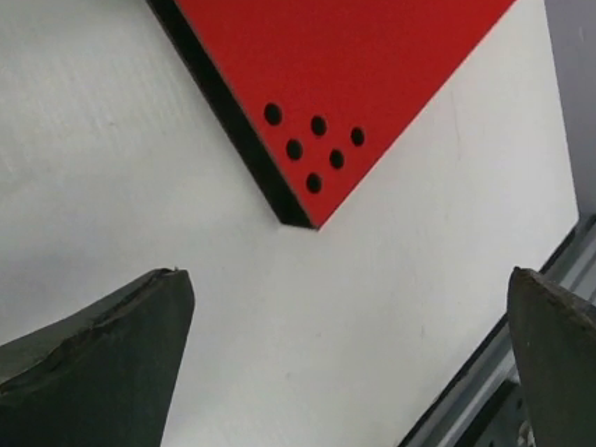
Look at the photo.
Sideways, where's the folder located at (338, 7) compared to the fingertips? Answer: Left 0.4 cm.
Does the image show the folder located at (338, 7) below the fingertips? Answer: No.
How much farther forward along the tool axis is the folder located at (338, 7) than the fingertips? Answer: 12.6 cm.
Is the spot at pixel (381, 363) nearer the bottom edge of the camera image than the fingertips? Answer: Yes.
